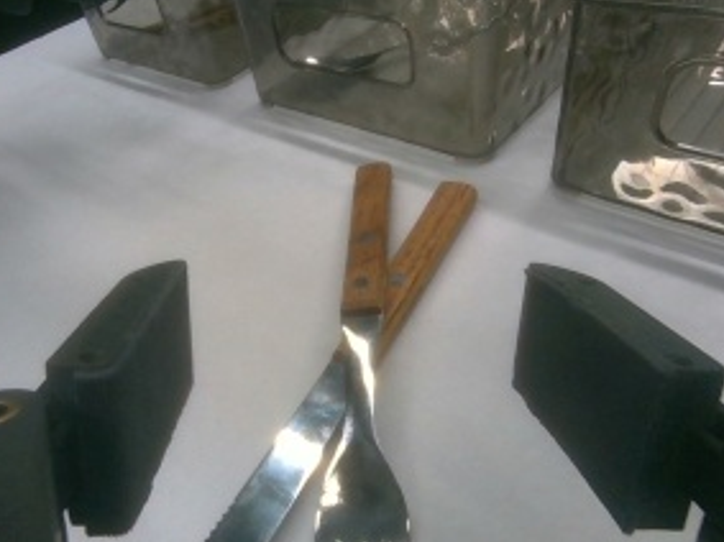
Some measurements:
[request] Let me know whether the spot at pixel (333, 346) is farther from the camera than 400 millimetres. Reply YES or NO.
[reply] NO
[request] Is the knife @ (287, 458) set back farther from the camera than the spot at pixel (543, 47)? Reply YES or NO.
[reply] NO
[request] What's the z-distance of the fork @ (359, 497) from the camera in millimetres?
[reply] 150
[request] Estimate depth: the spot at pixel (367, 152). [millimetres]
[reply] 277
